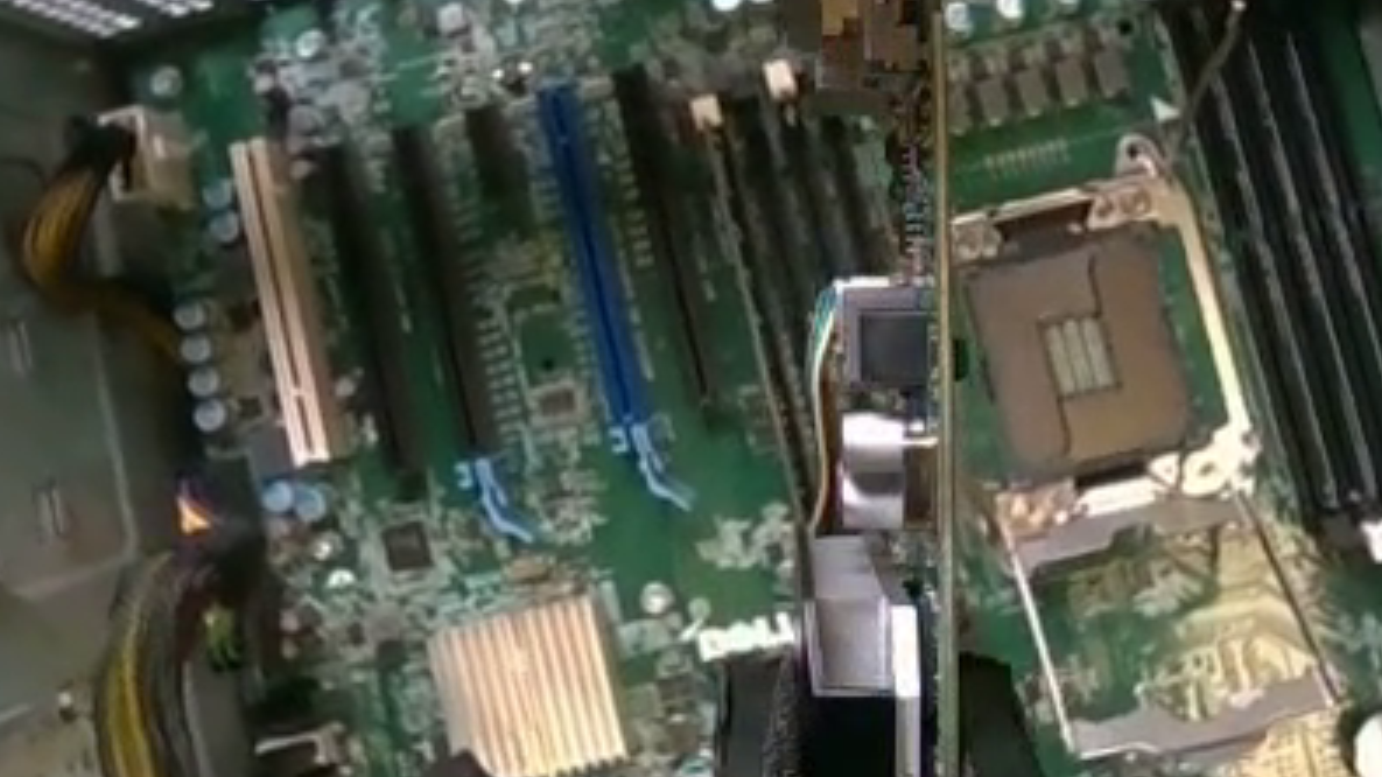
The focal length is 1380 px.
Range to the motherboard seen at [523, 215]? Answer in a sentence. From where the picture was taken, the motherboard seen at [523, 215] is about 36.9 cm away.
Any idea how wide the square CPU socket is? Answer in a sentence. The square CPU socket has a width of 4.8 cm.
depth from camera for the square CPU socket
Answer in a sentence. The camera is separated from the square CPU socket by 35.4 cm.
